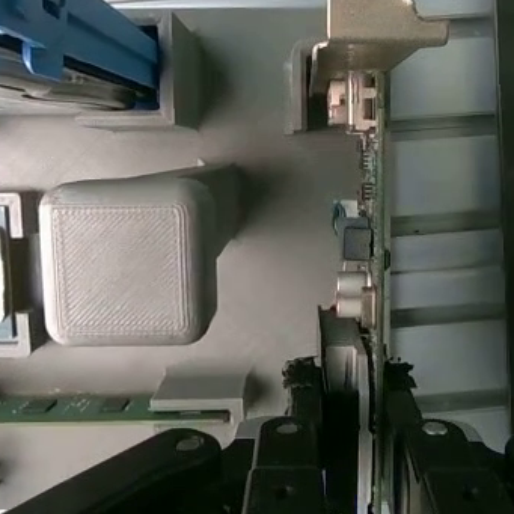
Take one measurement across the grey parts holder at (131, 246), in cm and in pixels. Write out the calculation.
True span ≈ 2.9 cm
Edge pixels: (137, 179), (144, 344)
Apparent span = √((144 − 137)² + (344 − 179)²) = 165 px
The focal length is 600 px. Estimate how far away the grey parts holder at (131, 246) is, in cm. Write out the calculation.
Distance from the camera = focal length × true span / apparent span = 600 × 2.9 / 165 = 10.5 cm
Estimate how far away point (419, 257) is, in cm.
25.0
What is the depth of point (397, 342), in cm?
25.5
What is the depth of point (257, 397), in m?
0.248
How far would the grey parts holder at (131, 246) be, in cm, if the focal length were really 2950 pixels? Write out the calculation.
Distance from the camera = focal length × true span / apparent span = 2950 × 2.9 / 165 = 51.8 cm
